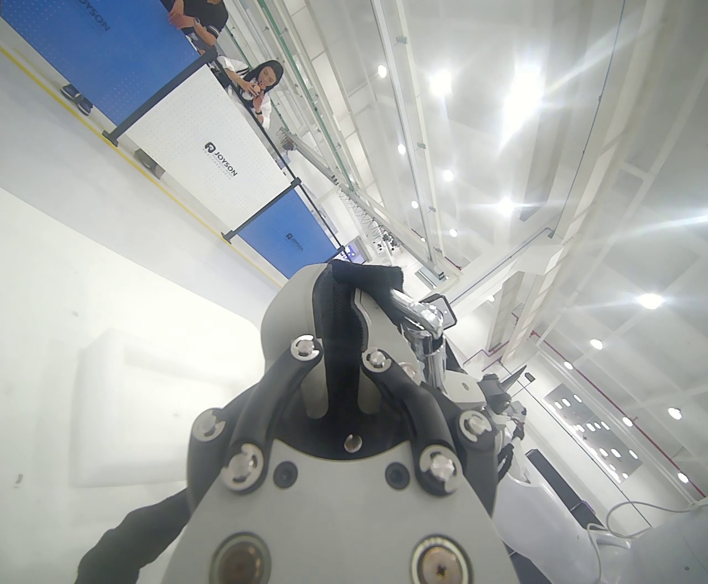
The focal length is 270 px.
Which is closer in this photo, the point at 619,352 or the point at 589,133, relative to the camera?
the point at 589,133

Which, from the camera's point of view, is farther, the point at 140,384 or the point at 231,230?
the point at 231,230

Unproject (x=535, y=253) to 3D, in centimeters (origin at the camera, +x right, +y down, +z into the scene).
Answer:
(290.4, -59.1, 392.1)

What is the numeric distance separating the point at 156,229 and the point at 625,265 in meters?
5.600

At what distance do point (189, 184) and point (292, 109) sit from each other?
4579mm

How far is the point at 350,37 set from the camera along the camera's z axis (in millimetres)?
4238

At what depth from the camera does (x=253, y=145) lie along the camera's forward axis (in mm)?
2623

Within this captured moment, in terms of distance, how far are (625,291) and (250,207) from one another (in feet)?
17.738

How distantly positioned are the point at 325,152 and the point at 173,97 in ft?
15.764

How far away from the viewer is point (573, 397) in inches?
231.21

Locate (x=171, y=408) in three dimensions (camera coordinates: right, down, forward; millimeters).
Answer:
(-229, 156, 343)

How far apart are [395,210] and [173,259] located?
5758 mm

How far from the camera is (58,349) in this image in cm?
27.5

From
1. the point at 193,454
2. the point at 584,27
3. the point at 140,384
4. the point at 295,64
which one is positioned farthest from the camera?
the point at 295,64

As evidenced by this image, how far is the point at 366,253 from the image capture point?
6605mm

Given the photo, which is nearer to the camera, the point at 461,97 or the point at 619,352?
the point at 461,97

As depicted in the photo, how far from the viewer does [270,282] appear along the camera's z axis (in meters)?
3.794

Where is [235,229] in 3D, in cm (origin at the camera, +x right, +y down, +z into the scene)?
(-129.7, -75.3, 315.1)

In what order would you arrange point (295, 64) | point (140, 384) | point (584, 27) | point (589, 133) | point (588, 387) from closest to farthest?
point (140, 384) < point (584, 27) < point (589, 133) < point (295, 64) < point (588, 387)

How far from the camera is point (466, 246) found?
566.0 centimetres

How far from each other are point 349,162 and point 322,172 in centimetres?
70.5

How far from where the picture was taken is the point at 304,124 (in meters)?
6.295

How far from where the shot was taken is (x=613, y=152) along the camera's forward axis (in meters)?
2.648
